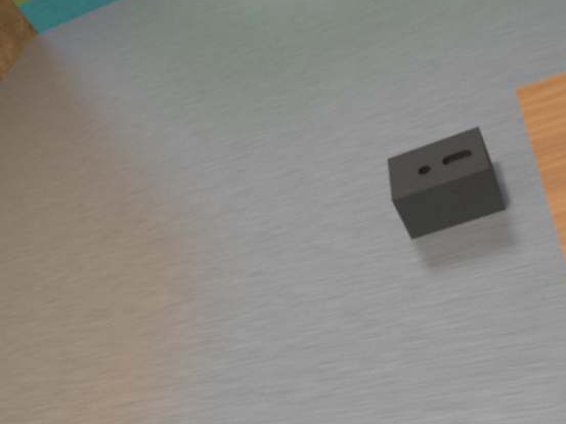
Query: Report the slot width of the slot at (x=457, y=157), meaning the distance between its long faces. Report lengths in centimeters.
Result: roughly 1.0 cm
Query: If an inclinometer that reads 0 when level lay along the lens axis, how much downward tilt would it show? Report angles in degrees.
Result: roughly 35 degrees
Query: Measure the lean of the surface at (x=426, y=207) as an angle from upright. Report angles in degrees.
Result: roughly 0 degrees
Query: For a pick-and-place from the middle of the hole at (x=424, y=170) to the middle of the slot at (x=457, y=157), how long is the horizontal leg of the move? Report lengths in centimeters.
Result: roughly 2.3 cm
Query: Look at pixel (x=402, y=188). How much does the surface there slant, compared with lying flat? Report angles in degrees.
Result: roughly 0 degrees
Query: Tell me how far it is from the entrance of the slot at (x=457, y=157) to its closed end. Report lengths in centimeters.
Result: roughly 0.6 cm
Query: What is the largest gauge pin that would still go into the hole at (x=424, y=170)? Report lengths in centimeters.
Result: roughly 0.9 cm
